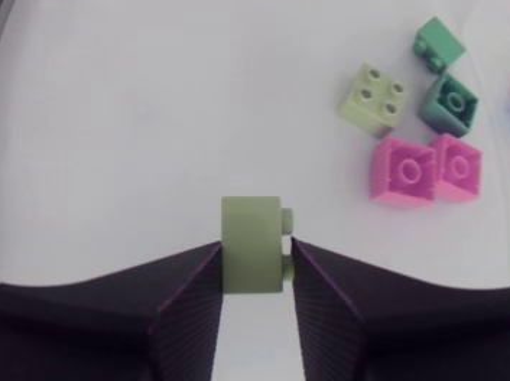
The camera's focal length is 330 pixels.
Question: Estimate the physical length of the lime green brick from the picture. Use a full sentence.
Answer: Tip to tip, the lime green brick measures about 3.0 cm.

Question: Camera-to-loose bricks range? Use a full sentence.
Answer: The camera is separated from the loose bricks by 16.8 cm.

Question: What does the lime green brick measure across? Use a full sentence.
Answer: The span of the lime green brick from edge to edge is 1.8 cm.

